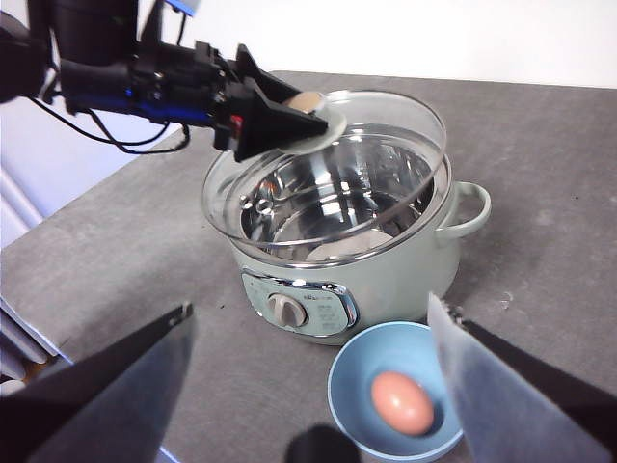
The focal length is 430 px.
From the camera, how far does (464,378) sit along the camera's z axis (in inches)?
4.34

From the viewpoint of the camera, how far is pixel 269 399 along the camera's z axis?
43.0cm

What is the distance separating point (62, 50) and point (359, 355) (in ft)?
1.117

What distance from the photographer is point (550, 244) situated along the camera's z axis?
49.2 cm

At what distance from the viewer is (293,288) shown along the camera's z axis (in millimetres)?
378

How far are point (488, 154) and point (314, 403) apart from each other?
1.428ft

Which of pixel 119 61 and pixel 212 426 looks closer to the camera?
pixel 119 61

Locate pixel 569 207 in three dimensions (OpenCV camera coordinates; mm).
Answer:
(304, -27, 526)

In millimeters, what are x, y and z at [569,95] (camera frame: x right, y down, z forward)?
(406, -216, 701)

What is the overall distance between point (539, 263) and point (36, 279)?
70.0 centimetres

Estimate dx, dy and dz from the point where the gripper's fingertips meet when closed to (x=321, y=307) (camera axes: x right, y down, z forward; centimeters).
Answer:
(0.5, 4.2, 24.8)

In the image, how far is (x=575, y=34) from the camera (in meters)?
0.672

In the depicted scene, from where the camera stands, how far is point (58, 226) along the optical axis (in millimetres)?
775

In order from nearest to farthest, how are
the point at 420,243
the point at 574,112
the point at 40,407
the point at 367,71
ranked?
the point at 40,407 < the point at 420,243 < the point at 574,112 < the point at 367,71

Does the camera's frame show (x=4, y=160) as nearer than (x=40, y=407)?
No

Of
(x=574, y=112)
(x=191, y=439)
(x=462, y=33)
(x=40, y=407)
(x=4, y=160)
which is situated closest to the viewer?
(x=40, y=407)

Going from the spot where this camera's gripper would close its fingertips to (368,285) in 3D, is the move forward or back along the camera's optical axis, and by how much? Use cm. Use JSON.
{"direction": "forward", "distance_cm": 24.1}

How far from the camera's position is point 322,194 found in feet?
1.745

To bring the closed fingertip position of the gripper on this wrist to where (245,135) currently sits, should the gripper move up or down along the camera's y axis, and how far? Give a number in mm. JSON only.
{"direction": "up", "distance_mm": 108}

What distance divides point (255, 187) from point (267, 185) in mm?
15

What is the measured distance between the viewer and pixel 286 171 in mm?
512

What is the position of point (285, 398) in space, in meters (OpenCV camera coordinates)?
(-0.030, 0.165, 0.427)

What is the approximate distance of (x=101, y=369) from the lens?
8.7cm

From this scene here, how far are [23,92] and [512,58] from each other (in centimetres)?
72.8

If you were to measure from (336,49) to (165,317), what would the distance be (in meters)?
0.949

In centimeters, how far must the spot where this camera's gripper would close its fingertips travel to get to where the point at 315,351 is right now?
34.2
